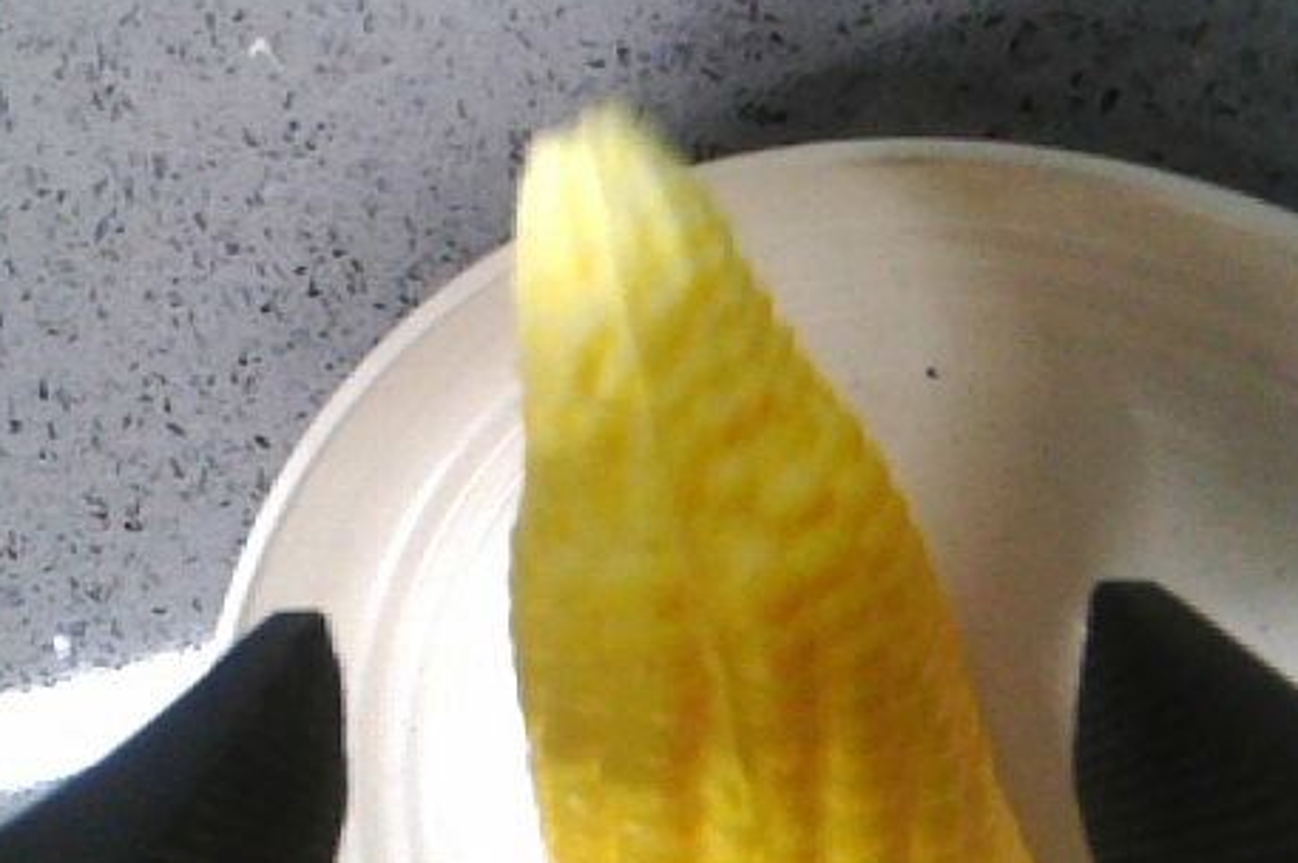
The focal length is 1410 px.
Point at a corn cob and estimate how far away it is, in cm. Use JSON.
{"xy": [742, 708], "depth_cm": 12.8}
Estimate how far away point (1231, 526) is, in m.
0.162
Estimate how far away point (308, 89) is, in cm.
20.4
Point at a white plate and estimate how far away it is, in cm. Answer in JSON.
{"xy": [1197, 339], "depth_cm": 15.3}
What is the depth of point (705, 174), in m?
0.158
